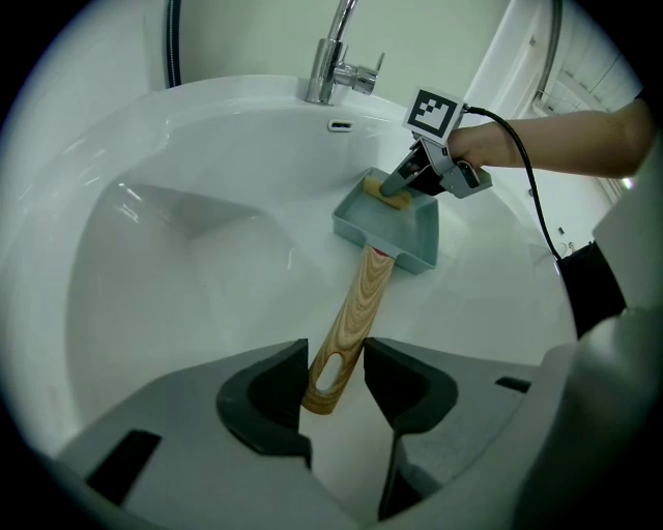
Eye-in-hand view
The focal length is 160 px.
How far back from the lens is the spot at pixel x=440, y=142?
Approx. 5.6 in.
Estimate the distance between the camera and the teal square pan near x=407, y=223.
Approx. 10.9 in.
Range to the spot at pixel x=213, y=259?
Approx. 6.5 in.
